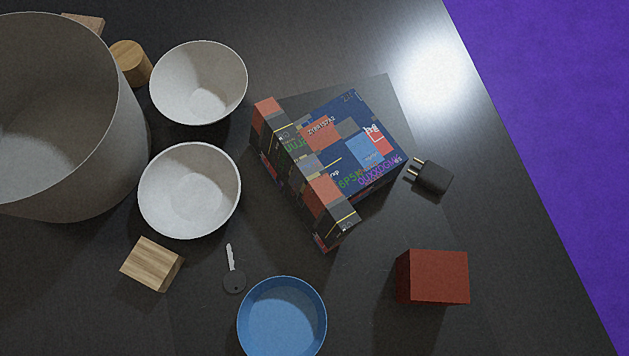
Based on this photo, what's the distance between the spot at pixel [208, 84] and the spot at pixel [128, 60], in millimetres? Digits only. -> 106
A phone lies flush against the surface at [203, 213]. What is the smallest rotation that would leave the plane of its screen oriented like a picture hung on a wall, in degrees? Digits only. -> 90
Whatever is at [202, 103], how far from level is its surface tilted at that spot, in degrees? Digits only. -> 0
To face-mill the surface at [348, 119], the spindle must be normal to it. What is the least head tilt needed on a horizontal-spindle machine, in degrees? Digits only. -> 90
